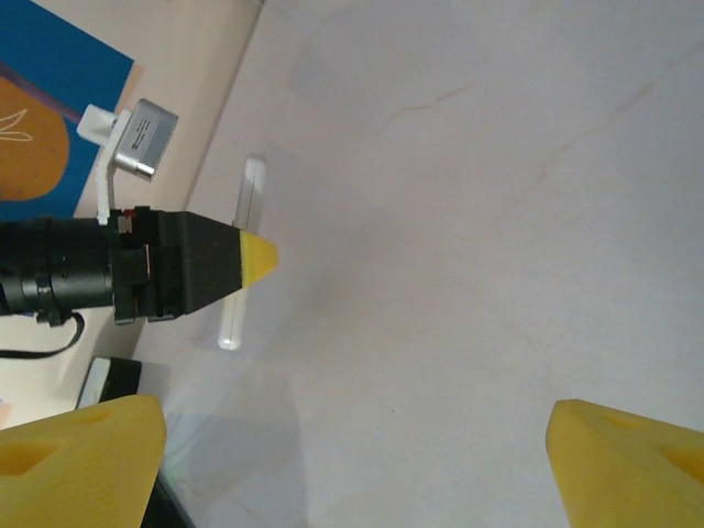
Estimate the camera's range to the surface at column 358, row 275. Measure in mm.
343 millimetres
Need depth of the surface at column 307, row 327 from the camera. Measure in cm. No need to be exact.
37 centimetres
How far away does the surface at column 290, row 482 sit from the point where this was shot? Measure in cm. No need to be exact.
33 centimetres
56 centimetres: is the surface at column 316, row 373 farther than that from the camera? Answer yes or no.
no
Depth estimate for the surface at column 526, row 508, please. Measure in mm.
208 millimetres
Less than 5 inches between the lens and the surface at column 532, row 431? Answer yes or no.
no
